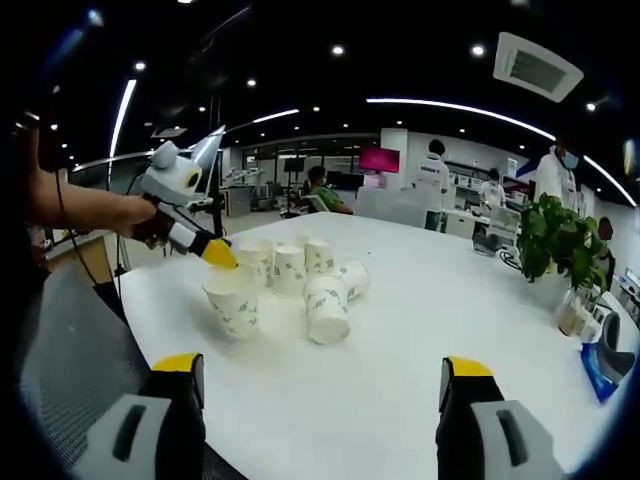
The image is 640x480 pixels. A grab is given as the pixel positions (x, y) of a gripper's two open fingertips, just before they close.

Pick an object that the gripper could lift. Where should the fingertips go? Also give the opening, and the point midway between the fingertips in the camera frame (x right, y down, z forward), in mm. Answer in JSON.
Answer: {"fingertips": [[297, 306], [353, 307]], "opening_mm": 81, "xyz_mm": [8, 72, 297]}

